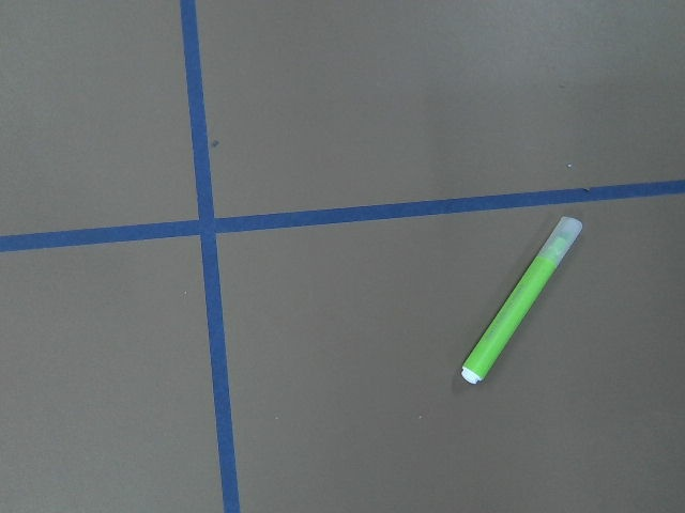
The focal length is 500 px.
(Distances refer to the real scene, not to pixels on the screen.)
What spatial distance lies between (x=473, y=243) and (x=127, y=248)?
0.764ft

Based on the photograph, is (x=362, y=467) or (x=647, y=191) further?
(x=647, y=191)

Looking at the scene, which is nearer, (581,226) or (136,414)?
(136,414)

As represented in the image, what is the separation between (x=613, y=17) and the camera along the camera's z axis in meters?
0.366

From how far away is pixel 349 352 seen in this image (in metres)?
0.336

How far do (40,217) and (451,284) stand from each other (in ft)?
0.902

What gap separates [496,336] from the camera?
1.096ft

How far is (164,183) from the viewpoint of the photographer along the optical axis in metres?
0.328

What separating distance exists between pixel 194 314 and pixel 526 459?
9.76 inches

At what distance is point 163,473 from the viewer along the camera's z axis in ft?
1.051

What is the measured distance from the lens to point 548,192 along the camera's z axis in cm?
35.5

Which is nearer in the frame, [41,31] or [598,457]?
[41,31]

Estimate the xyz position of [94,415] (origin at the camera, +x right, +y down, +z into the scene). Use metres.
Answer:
(-0.159, 0.101, 0.318)

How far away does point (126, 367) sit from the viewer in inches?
12.63

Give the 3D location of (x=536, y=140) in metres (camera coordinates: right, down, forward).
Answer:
(0.139, -0.085, 0.356)

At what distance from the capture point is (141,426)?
320 mm

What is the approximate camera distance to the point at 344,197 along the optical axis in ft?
1.114

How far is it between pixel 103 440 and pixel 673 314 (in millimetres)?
404

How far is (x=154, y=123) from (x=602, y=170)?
0.315 metres

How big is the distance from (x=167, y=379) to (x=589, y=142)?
13.27 inches

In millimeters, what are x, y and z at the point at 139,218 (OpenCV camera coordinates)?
(-133, -26, 326)
